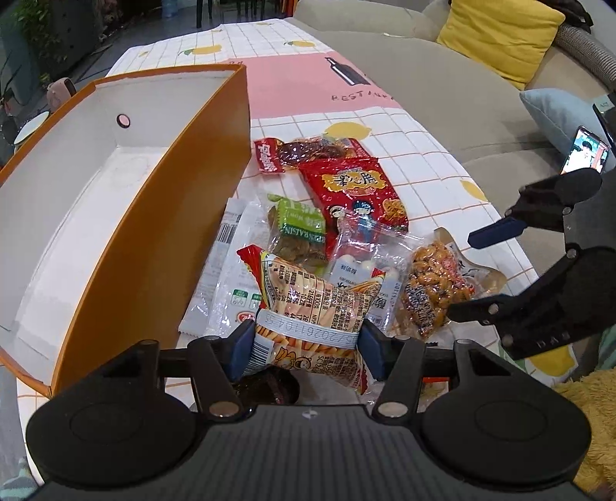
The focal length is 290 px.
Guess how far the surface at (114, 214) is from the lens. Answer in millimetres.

Approx. 261 mm

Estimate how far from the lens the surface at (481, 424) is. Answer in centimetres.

Approx. 4.8 cm

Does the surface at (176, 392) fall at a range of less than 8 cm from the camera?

Nope

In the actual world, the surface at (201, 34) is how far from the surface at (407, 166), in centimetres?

Approx. 81.1 cm

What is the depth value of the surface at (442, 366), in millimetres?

Approx. 86 mm

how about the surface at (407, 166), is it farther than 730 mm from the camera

Nope

